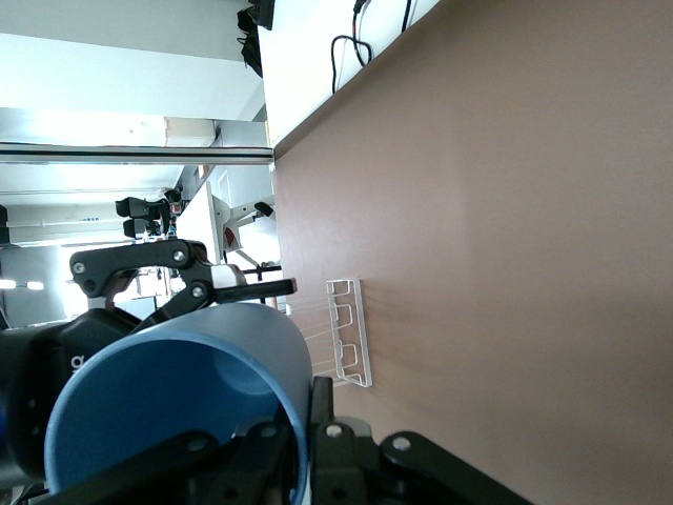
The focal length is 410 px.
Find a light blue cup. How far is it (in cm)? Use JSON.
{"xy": [216, 368], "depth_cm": 19.6}
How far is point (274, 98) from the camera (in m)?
1.197
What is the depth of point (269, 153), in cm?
124.9
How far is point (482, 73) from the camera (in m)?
0.535
